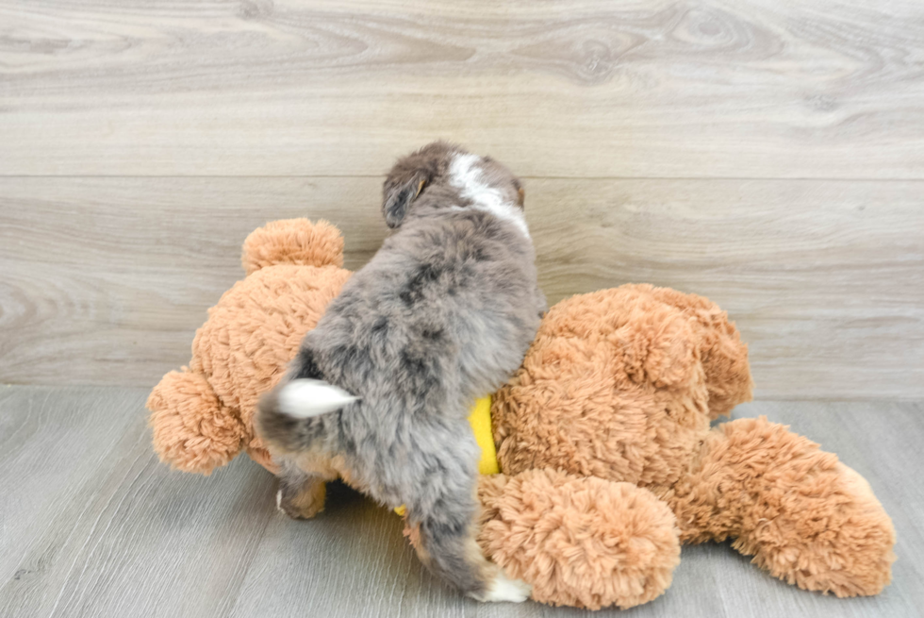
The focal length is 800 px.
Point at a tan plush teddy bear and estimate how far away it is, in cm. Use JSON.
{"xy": [567, 434], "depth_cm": 53.8}
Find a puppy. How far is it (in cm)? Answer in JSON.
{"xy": [416, 361], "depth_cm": 48.7}
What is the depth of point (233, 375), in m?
0.559
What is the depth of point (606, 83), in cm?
62.5
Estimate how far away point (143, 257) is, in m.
0.713
